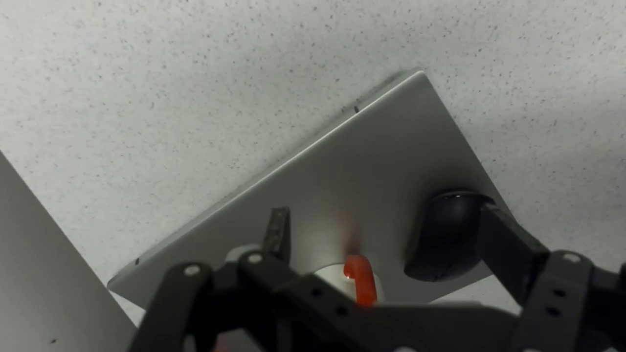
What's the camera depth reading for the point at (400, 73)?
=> 26.2 cm
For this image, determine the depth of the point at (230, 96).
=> 27.1 cm
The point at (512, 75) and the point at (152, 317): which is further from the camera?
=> The point at (512, 75)
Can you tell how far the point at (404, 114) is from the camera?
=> 26.0 cm
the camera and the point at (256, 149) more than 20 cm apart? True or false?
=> True
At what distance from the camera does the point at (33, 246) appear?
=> 36.9 cm
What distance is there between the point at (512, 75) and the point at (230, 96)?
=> 20.9 cm
